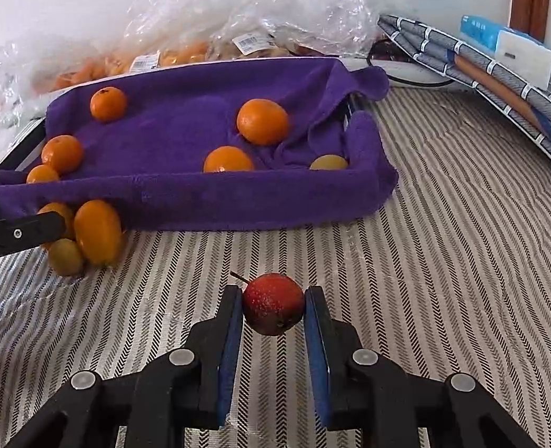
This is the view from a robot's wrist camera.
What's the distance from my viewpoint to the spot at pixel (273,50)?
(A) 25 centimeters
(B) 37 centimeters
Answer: B
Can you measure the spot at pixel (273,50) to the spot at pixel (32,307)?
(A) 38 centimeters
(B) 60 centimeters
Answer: A
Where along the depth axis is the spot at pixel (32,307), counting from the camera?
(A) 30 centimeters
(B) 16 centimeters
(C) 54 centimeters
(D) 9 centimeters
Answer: B
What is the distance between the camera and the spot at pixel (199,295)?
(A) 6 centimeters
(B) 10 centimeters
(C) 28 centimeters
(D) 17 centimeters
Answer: D
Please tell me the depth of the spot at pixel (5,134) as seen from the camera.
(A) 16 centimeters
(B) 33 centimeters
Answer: B
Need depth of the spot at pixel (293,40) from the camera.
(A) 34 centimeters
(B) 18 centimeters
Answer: A
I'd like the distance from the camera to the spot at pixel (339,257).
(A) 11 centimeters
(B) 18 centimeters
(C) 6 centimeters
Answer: B
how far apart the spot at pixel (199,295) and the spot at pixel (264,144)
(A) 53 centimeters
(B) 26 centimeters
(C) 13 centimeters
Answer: C
